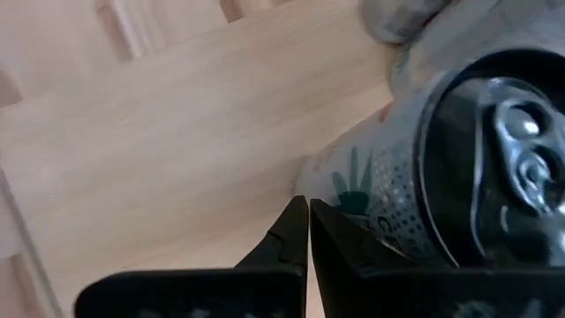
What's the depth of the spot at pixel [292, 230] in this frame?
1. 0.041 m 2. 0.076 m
2

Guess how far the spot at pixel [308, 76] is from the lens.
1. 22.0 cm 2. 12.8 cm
1

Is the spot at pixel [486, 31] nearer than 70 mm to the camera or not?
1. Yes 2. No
2

